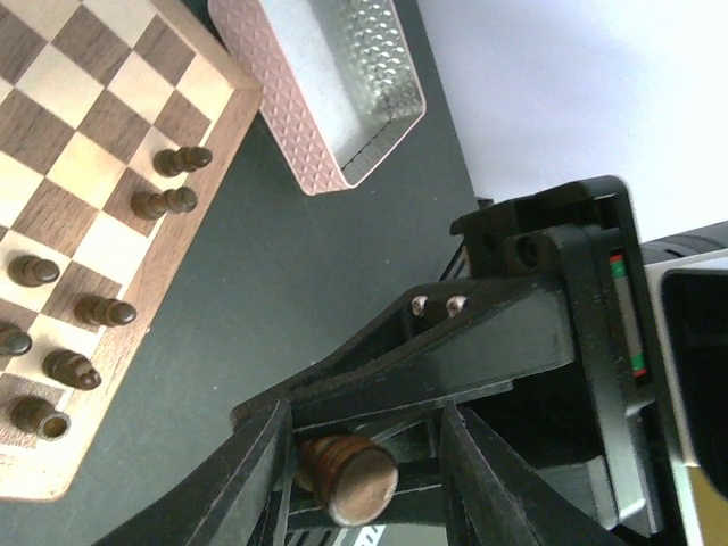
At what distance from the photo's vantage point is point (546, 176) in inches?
26.59

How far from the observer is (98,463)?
265mm

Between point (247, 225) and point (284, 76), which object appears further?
point (247, 225)

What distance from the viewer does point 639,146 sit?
58.8 centimetres

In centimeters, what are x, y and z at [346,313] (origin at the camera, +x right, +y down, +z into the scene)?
(-2.0, 3.8, 44.9)

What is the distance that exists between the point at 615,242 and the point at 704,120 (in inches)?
23.09

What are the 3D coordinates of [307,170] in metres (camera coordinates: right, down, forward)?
(-0.049, -0.089, 0.379)

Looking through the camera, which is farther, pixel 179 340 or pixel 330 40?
pixel 330 40

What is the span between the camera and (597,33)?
53.2 cm

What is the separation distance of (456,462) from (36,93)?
10.14 inches

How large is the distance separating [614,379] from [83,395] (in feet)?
0.825

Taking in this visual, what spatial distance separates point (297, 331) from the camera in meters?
0.396

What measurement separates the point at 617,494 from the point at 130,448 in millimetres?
280

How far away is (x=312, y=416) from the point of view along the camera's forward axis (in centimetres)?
9.6

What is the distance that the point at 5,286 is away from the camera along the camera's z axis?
209 millimetres

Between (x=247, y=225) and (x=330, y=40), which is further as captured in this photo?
(x=330, y=40)

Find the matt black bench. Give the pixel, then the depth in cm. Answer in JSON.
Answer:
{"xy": [284, 296], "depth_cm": 38.3}

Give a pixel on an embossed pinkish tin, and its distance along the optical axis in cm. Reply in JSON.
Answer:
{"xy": [290, 125], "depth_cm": 35.4}

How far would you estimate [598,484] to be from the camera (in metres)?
0.099

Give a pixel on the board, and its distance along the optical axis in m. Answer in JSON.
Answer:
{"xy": [115, 115], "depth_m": 0.247}
